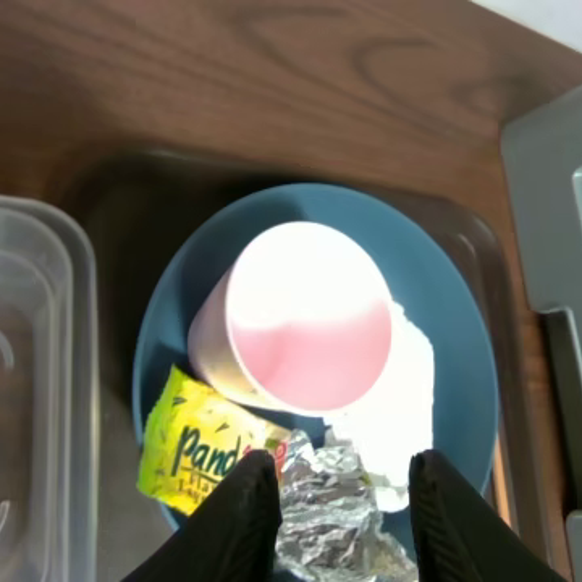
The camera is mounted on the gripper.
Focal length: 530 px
Q: Select the object closer to the gripper's fingertips: the blue bowl seen at (424,277) or the foil wrapper.
A: The foil wrapper.
Q: If a person nudged the pale-pink cup into line with the gripper, toward which side of the image would they nudge it?
A: Right.
Q: In the wrist camera image, which vertical direction is the foil wrapper from the pale-pink cup? Reply with down or up.
A: Down.
Q: Would going 0.2 m forward leave the gripper's fingertips short of the pale-pink cup? Write 1 for yes and 0 for no.
A: 0
